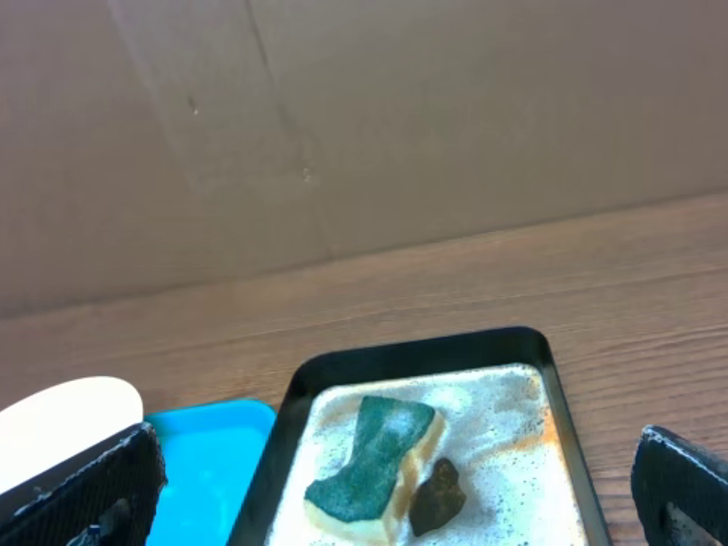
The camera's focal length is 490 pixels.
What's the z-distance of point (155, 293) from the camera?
72.6 cm

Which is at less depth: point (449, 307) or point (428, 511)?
point (428, 511)

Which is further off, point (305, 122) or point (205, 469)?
point (305, 122)

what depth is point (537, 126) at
54.1 cm

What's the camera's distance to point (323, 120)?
57.4 cm

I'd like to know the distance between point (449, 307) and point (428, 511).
24.0 cm

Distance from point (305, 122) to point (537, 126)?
26.6 cm

